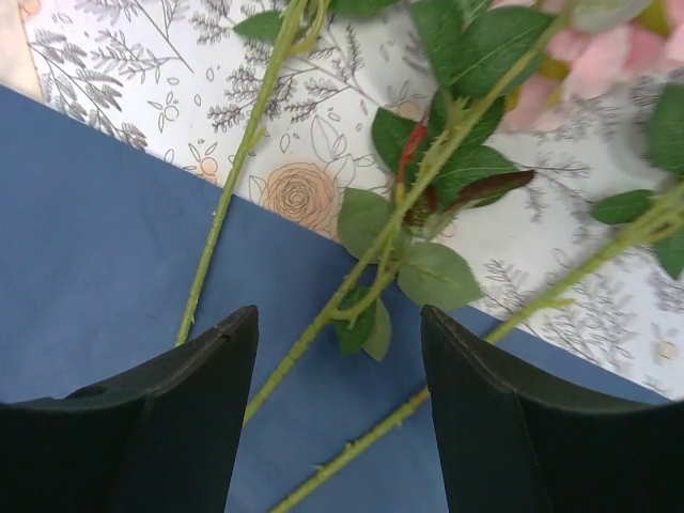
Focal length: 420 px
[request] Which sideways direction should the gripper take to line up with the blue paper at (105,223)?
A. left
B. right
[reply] A.
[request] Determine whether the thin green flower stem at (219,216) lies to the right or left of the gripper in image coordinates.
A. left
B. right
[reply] A.
